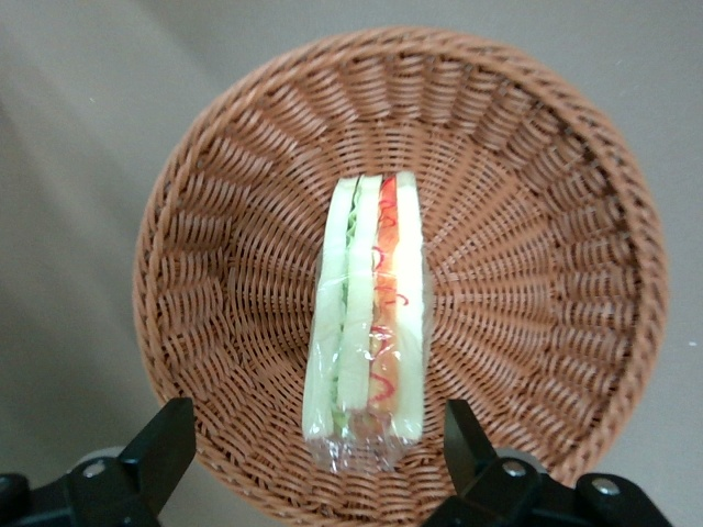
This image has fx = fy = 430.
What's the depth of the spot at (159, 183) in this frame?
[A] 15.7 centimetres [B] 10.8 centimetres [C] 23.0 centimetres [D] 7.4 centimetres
[C]
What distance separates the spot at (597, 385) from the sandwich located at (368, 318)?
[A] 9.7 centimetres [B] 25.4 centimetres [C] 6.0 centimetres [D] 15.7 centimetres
[D]
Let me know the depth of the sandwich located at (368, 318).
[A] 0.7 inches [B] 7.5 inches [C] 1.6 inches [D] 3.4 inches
[B]
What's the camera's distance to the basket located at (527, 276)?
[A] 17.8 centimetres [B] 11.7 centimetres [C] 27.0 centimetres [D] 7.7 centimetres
[C]
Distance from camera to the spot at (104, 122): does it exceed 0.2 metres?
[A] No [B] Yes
[B]
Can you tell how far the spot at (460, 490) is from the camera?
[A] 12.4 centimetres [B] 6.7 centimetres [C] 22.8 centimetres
[A]
